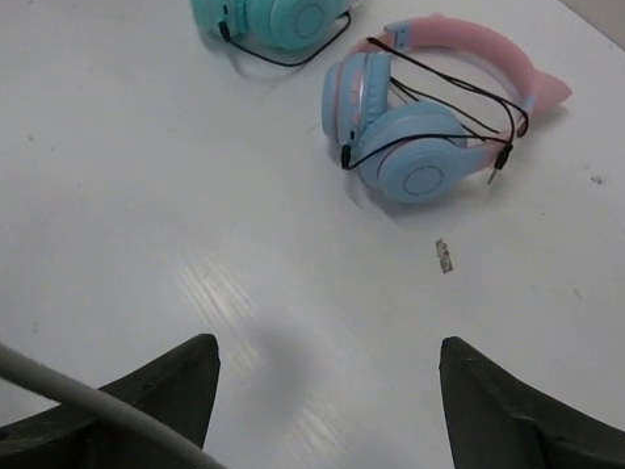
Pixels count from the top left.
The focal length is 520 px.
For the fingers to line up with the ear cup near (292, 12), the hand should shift 0.047 m left.
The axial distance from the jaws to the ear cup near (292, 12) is 0.409 m.
